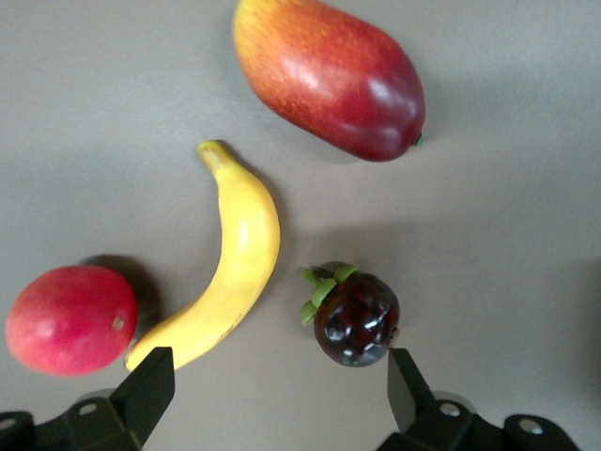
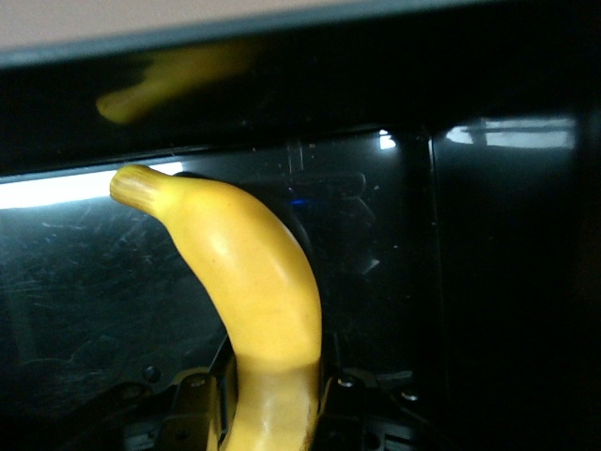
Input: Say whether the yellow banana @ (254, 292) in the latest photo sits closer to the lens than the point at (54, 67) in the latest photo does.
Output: no
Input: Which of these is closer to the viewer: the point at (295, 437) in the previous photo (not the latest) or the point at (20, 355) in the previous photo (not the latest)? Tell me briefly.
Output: The point at (20, 355) in the previous photo (not the latest) is closer.
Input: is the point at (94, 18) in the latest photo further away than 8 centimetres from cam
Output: yes
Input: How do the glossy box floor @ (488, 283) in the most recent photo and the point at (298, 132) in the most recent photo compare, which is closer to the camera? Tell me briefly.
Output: The glossy box floor @ (488, 283) in the most recent photo is closer.
